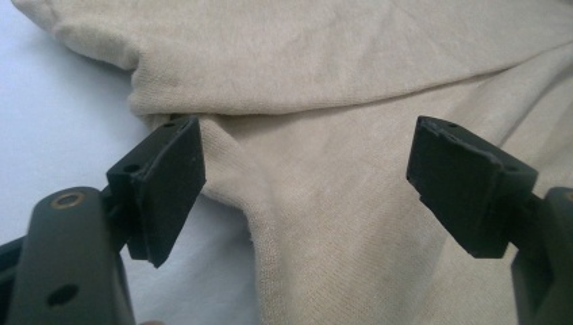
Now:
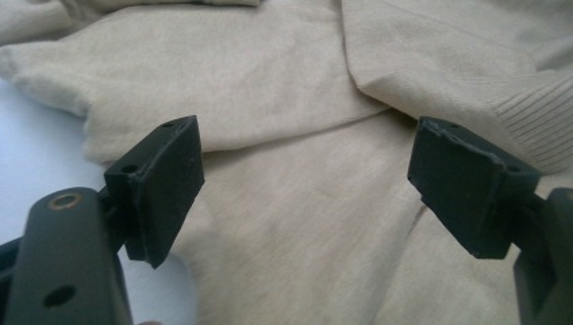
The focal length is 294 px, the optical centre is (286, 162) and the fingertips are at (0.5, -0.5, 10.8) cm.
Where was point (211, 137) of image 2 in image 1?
[258, 99]
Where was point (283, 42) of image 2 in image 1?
[323, 15]
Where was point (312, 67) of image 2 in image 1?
[353, 41]
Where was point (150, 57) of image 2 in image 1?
[191, 18]
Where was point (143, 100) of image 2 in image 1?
[190, 57]
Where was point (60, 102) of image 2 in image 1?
[105, 52]
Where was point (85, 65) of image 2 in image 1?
[128, 19]
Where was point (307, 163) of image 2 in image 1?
[350, 133]
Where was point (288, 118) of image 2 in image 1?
[332, 88]
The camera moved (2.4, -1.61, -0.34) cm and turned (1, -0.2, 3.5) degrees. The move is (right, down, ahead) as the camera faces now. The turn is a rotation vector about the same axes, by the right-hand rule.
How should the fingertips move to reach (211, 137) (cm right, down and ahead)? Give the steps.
Match in image 1: (258, 99)
Lens distortion: small
Without the rotation = (258, 99) rotated by (-1, 0.2, -3.5) degrees = (256, 106)
Parallax in x = 256 - 211 = 45 px
Pixels from centre = 256 - 286 = -30 px
Depth = (focal length · move right - pixels from centre · move ahead) / parallax = (294 · 2.4 - (-30) · (-0.34)) / 45 = (705.6 - 10.2) / 45 = 695.4 / 45 = 15.5 cm
Right of the camera = (x - centre x) · depth / focal length = (211 - 286) · 15.5 / 294 = -4.0 cm
Down from the camera = (y - centre y) · depth / focal length = (137 - 162) · 15.5 / 294 = -1.3 cm
From the fingertips = (right, down, depth) - fingertips = (-4.0, -1.3, 15.5) - (0.5, -0.5, 10.8) = (-4.5, -0.8, 4.7) cm
If I closed now, would that point be between the fingertips? no
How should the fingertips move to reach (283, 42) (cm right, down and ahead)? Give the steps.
Match in image 1: (323, 15)
Lens distortion: small
Without the rotation = (323, 15) rotated by (-1, 0.2, -3.5) degrees = (315, 19)
Parallax in x = 315 - 283 = 32 px
Pixels from centre = 315 - 286 = 29 px
Depth = (focal length · move right - pixels from centre · move ahead) / parallax = (294 · 2.4 - 29 · (-0.34)) / 32 = (705.6 - (-9.86)) / 32 = 715.46 / 32 = 22.4 cm
Right of the camera = (x - centre x) · depth / focal length = (283 - 286) · 22.4 / 294 = -0.2 cm
Down from the camera = (y - centre y) · depth / focal length = (42 - 162) · 22.4 / 294 = -9.1 cm
From the fingertips = (right, down, depth) - fingertips = (-0.2, -9.1, 22.4) - (0.5, -0.5, 10.8) = (-0.7, -8.6, 11.6) cm
If I closed now, would that point be between the fingertips? no
